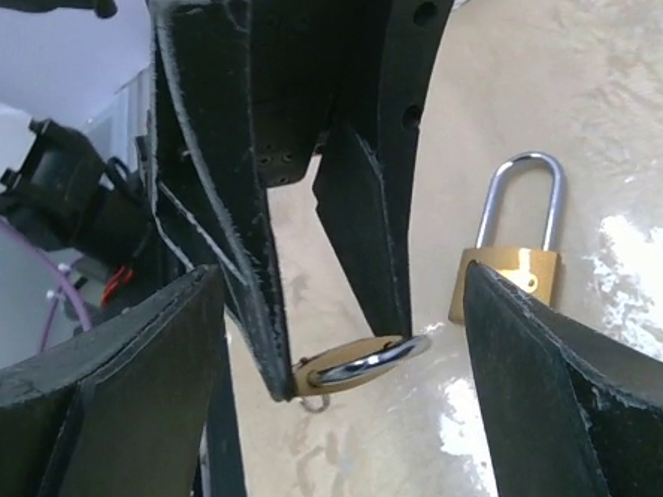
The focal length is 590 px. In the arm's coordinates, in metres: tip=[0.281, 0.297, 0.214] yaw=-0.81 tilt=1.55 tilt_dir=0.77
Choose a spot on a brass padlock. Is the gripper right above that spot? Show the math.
Brass padlock: pixel (529, 267)
Where the gripper would land: (559, 457)
Gap right in the picture ≈ 0.010 m (as if seen from straight overhead; perspective puts the point's pixel left of the landing spot)
Gap up in the picture ≈ 0.093 m
Picture right, in the arm's axes = (cos(yaw), sin(yaw)) = (cos(-0.81), sin(-0.81)) = (0.689, -0.724)
Picture up, in the arm's axes = (-sin(yaw), cos(yaw)) = (0.724, 0.689)
Move = gap right × picture right + gap up × picture up = 0.010 × (0.689, -0.724) + 0.093 × (0.724, 0.689) = (0.074, 0.057) m
New position = tip + move = (0.281, 0.297) + (0.074, 0.057) = (0.355, 0.354) m
Distance to move = √(0.074² + 0.057²) = 0.093 m
Lined up (within 0.02 m)? 0.093 ≥ 0.02, so no
